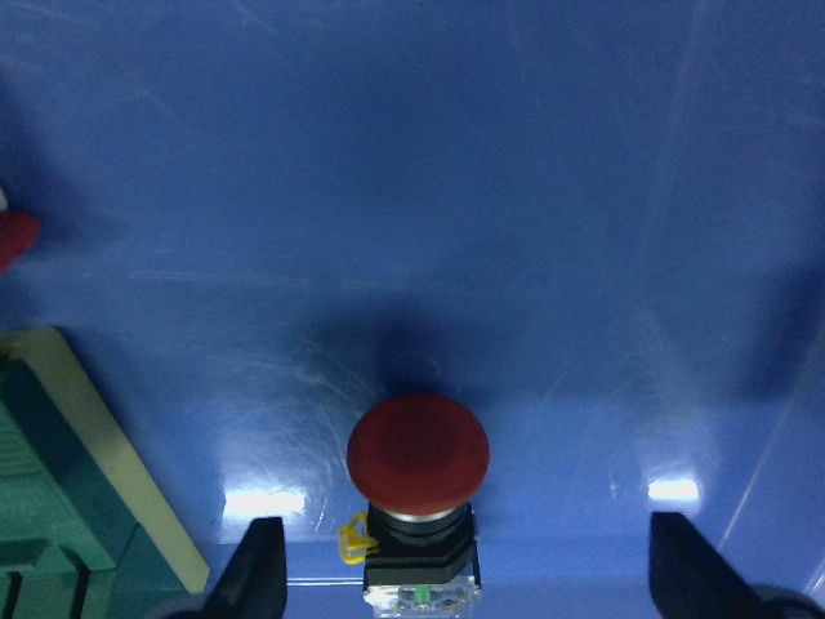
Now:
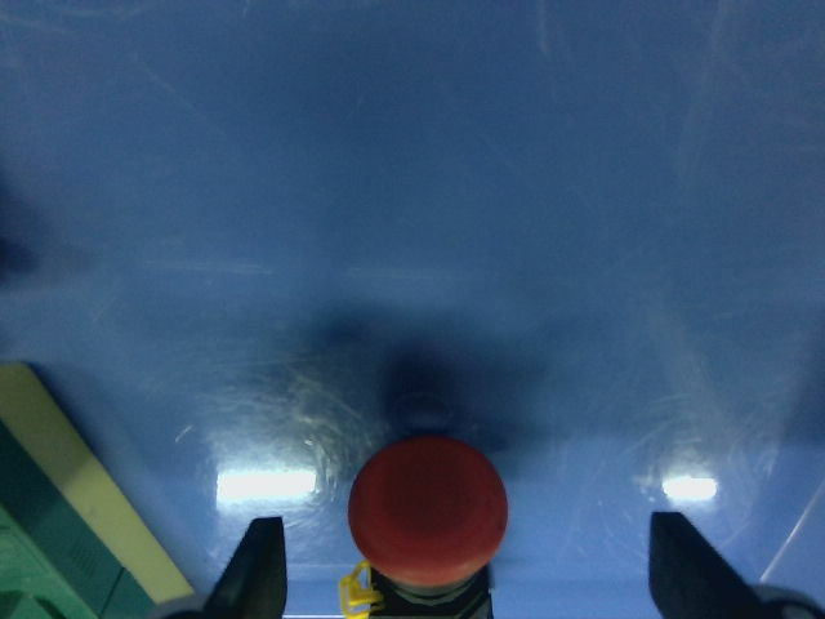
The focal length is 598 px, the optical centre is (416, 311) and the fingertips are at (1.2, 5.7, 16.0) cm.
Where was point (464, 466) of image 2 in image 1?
[451, 417]
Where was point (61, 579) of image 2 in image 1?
[84, 526]
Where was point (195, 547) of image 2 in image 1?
[201, 510]
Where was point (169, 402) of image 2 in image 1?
[183, 365]
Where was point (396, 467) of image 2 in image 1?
[390, 418]
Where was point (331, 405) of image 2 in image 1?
[331, 366]
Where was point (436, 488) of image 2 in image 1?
[426, 434]
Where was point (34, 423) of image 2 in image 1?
[62, 381]
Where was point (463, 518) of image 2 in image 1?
[450, 459]
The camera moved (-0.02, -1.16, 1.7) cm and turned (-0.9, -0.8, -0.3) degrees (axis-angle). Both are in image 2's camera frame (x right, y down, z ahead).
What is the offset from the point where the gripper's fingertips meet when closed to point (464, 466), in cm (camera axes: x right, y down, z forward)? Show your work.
Match in image 1: (451, 417)
Lens distortion: small
Without the rotation = (451, 417) rotated by (0.9, 0.8, 0.3) degrees = (459, 408)
Disparity in y = 408 - 466 = -58 px
Pixels from centre = 408 - 311 = 97 px
Depth = (focal length * move down - pixels from centre * move ahead) / disparity = (598 * (-1.16) - 97 * 1.7) / (-58) = (-693.68 - 164.9) / (-58) = -858.58 / (-58) = 14.8 cm
Right of the camera = (x - centre x) * depth / focal length = (464 - 416) * 14.8 / 598 = 1.2 cm
Down from the camera = (y - centre y) * depth / focal length = (466 - 311) * 14.8 / 598 = 3.8 cm
From the fingertips = (right, down, depth) - fingertips = (1.2, 3.8, 14.8) - (1.2, 5.7, 16.0) = (0.0, -1.9, -1.2) cm
Would closing now pinch that exact spot? no
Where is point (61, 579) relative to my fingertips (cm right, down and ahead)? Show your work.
Match in image 1: (84, 526)
Lens distortion: small
Without the rotation = (84, 526) rotated by (0.9, 0.8, 0.3) degrees = (96, 512)
Disparity in y = 512 - 579 = -67 px
Pixels from centre = 512 - 311 = 201 px
Depth = (focal length * move down - pixels from centre * move ahead) / disparity = (598 * (-1.16) - 201 * 1.7) / (-67) = (-693.68 - 341.7) / (-67) = -1035.38 / (-67) = 15.5 cm
Right of the camera = (x - centre x) * depth / focal length = (61 - 416) * 15.5 / 598 = -9.2 cm
Down from the camera = (y - centre y) * depth / focal length = (579 - 311) * 15.5 / 598 = 6.9 cm
From the fingertips = (right, down, depth) - fingertips = (-9.2, 6.9, 15.5) - (1.2, 5.7, 16.0) = (-10.4, 1.2, -0.5) cm
Would closing now pinch that exact spot? no
